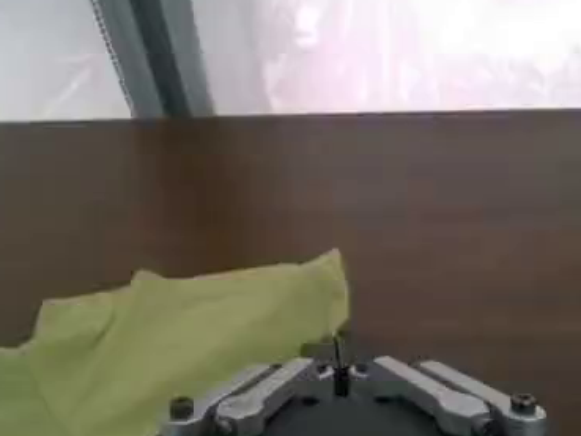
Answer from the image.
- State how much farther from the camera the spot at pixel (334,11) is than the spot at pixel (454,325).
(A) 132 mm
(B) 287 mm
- B
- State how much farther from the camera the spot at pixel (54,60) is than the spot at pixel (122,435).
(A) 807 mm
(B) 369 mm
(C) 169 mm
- B
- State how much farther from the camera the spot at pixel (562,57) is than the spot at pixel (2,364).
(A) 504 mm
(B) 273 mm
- B
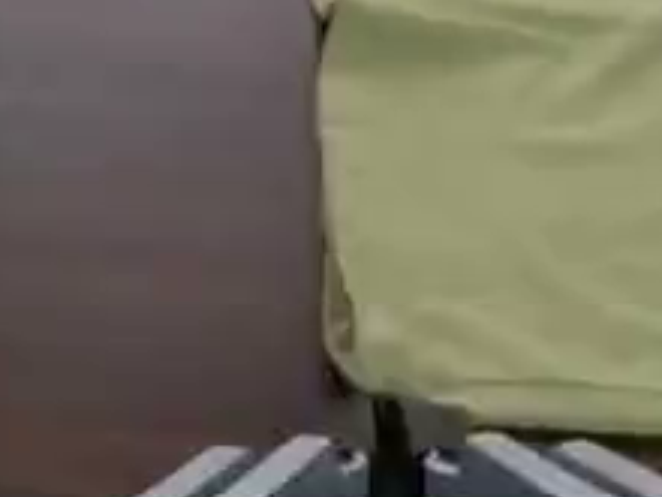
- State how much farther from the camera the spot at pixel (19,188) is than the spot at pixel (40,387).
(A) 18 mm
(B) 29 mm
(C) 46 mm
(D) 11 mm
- C
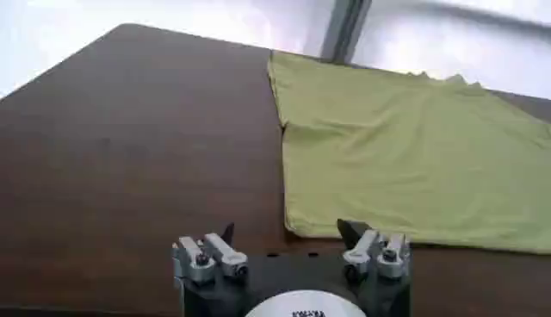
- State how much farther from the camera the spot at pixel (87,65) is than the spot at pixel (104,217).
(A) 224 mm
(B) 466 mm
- A
